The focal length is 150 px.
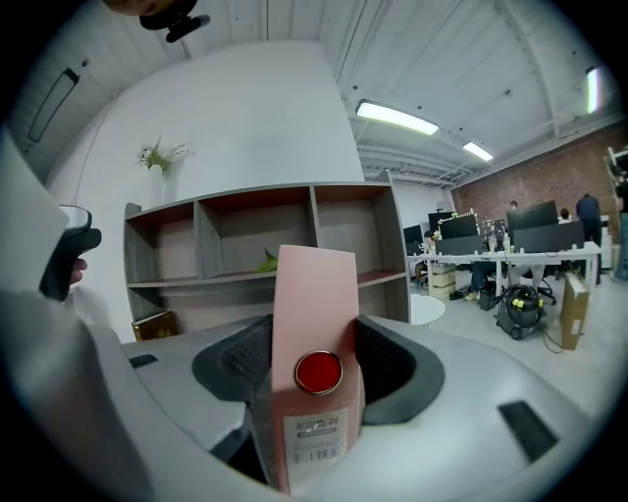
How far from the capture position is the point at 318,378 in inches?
2.92

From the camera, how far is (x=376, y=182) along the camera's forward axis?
1.341 feet

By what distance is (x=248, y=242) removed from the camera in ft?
1.530

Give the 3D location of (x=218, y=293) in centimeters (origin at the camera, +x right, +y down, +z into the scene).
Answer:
(-33.2, 15.7, 43.1)

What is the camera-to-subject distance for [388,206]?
450 mm

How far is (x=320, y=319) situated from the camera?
85 millimetres

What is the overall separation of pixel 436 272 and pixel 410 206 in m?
2.253

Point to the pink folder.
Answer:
(311, 293)

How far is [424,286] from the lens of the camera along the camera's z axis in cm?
282.5

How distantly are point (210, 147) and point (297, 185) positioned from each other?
1.538ft

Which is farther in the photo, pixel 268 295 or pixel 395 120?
pixel 395 120

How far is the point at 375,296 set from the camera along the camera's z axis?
1.713 ft

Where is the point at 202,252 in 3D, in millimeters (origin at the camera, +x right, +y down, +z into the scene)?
(-300, 15, 332)

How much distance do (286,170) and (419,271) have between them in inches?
137.32

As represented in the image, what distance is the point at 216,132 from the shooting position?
46.6 centimetres

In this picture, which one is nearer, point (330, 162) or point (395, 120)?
point (330, 162)

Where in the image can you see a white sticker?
[316,436]

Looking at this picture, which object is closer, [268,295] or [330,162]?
[268,295]

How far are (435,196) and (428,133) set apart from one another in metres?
3.301
